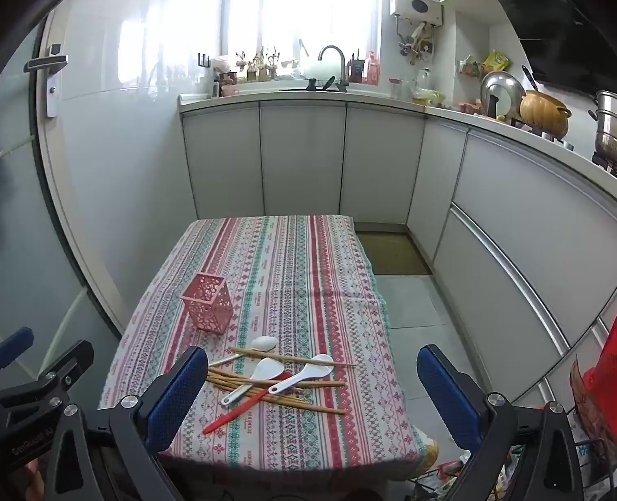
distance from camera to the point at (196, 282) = 0.48 m.
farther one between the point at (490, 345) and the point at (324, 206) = The point at (324, 206).
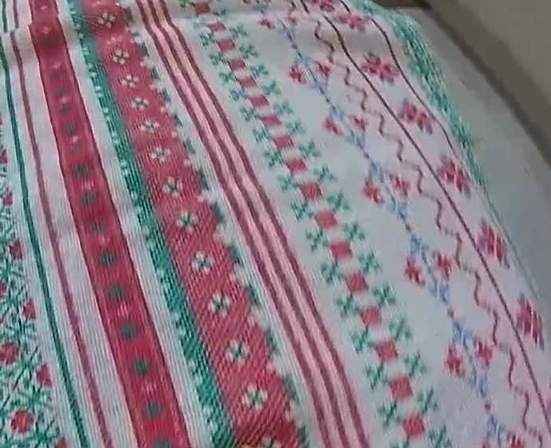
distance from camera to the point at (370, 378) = 0.13 m.
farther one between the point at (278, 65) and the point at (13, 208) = The point at (278, 65).
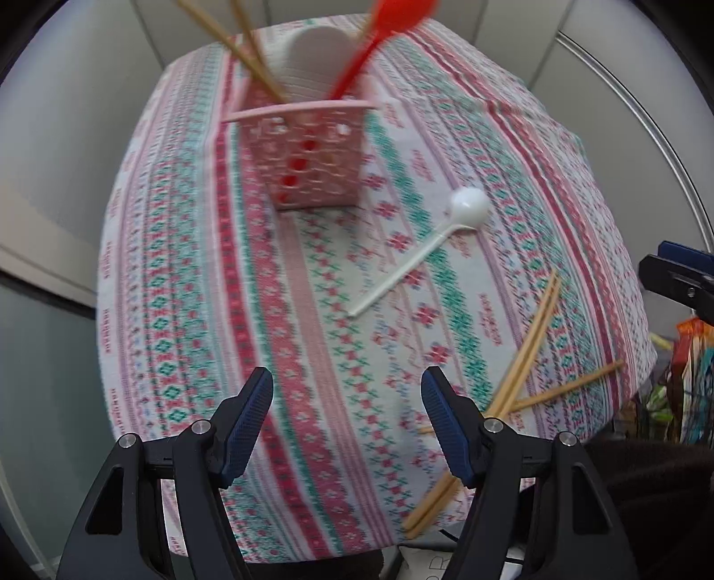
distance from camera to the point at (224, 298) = 0.18 m.
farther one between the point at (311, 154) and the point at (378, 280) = The point at (378, 280).
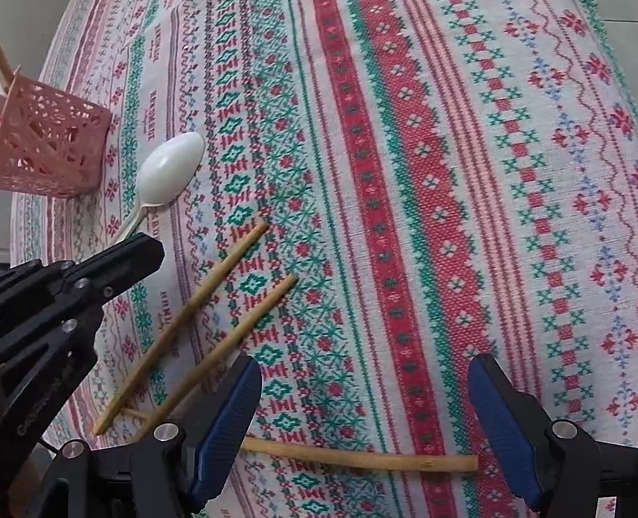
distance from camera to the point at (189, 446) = 0.07 m.
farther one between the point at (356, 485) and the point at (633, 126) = The point at (356, 485).
